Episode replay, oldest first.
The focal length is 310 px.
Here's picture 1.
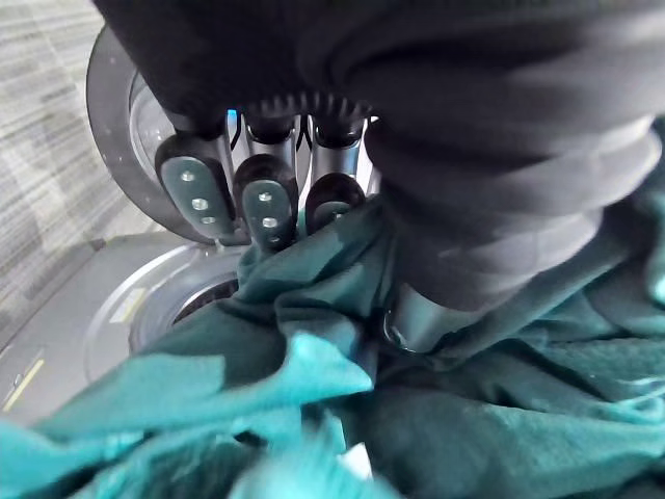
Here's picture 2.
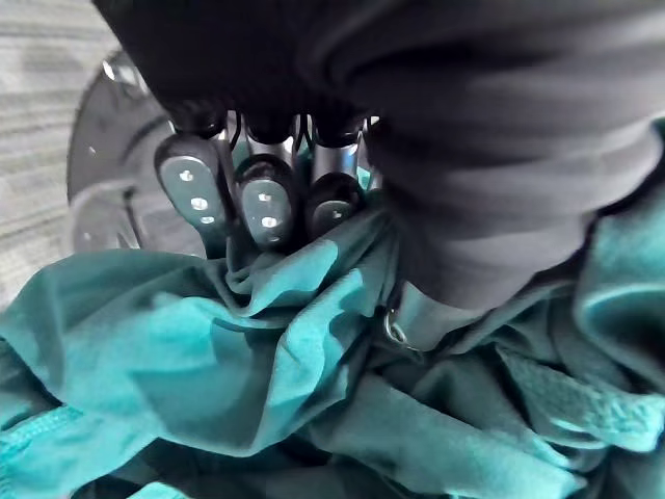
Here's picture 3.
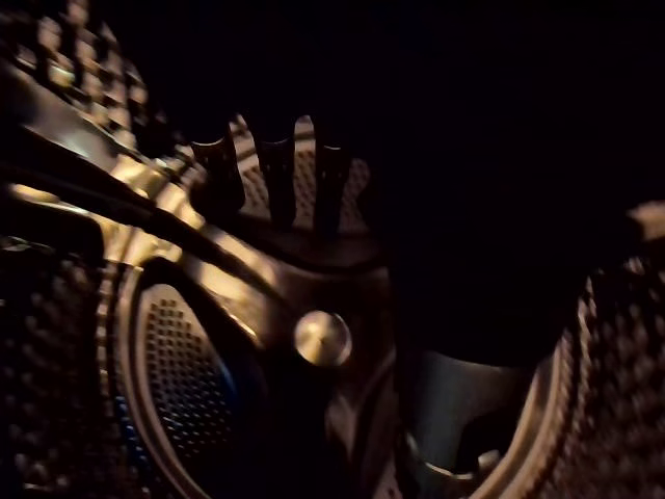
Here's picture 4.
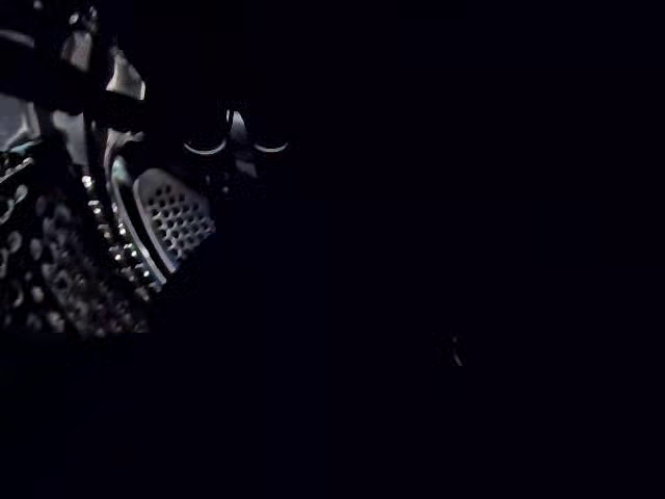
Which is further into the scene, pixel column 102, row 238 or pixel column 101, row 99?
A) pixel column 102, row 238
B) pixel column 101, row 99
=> A
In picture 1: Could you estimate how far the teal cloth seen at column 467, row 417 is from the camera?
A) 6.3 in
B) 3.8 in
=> B
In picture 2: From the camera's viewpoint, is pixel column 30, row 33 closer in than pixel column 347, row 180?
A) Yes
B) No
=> B
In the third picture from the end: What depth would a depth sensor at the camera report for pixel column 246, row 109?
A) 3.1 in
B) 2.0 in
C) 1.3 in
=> A
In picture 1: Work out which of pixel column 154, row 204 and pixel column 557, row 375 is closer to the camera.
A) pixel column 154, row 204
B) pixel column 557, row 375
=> B
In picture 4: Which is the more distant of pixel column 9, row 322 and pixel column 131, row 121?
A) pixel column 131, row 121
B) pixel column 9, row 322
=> B
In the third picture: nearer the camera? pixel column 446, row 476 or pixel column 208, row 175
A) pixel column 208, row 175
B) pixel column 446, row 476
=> B
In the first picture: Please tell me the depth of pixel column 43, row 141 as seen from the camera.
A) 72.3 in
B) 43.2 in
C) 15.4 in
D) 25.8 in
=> D
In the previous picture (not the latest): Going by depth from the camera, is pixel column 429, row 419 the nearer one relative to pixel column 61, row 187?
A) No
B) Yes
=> B
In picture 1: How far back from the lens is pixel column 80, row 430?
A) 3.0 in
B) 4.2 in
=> A
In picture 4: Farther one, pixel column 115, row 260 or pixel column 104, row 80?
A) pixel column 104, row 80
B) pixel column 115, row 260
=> B
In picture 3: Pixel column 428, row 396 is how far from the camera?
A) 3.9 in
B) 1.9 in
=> A
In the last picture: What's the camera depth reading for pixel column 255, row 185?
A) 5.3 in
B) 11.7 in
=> A
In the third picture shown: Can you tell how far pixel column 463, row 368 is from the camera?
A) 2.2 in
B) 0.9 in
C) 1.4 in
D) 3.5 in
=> D
